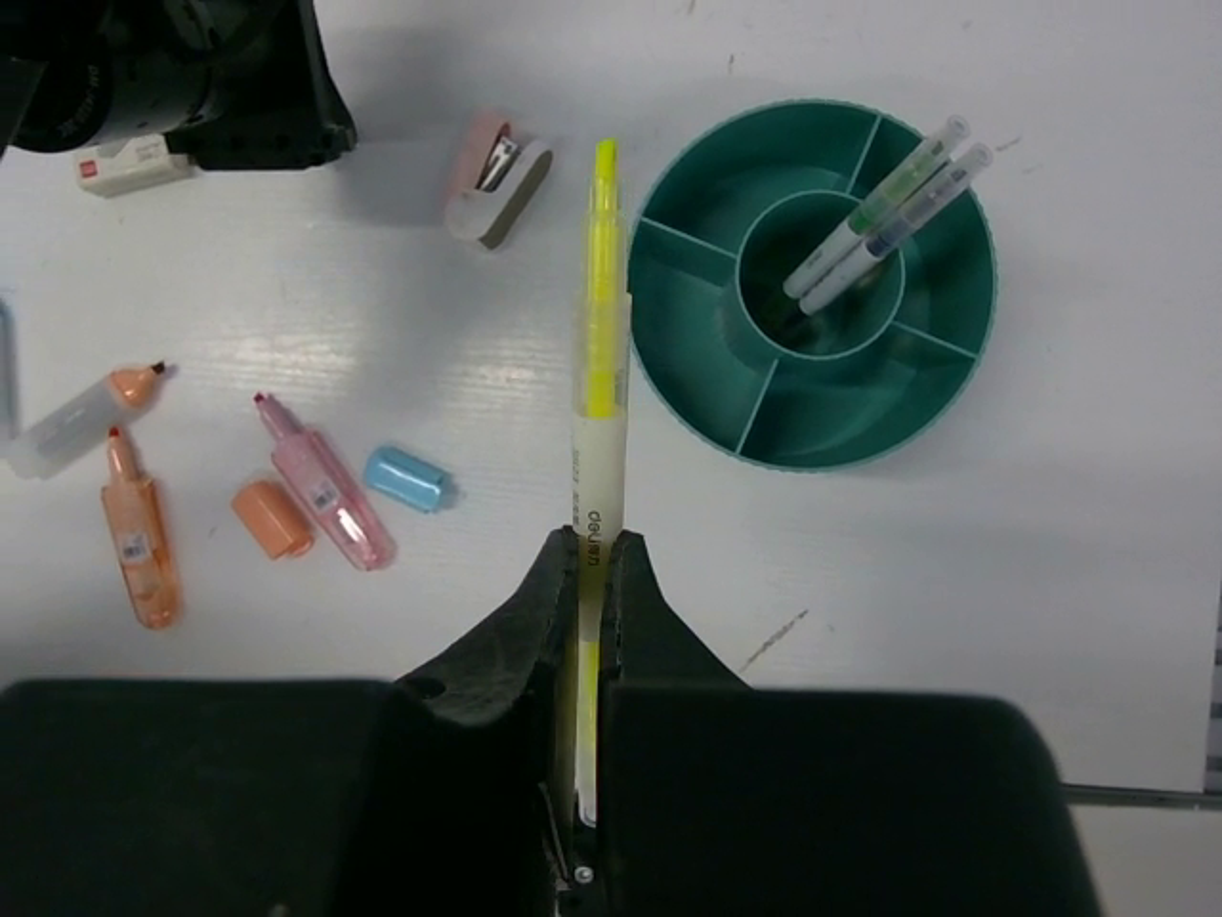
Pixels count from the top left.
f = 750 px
the orange highlighter camera distance ... 16 in.
the orange highlighter_width ... 1 in.
the orange highlighter maximum length ... 4 in.
